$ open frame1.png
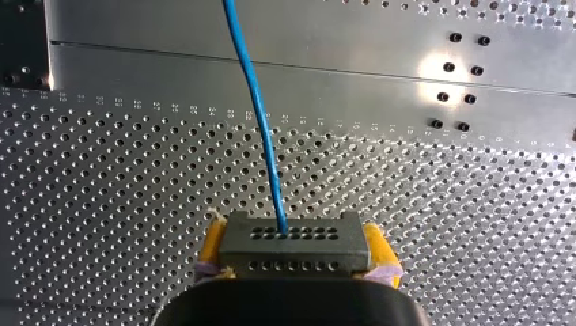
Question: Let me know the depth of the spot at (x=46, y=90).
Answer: 43.3 cm.

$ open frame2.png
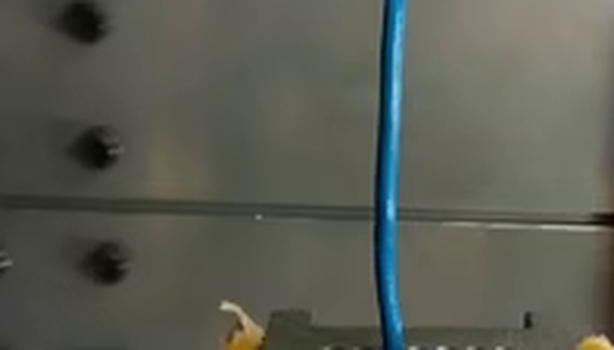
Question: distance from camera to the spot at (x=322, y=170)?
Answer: 23.3 cm.

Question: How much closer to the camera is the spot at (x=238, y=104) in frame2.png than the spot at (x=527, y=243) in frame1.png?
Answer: 26.7 cm.

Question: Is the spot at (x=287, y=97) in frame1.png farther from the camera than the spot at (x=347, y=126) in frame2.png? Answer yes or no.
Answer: Yes.

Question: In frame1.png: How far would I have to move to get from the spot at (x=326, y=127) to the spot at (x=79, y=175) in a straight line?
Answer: 28.6 cm.

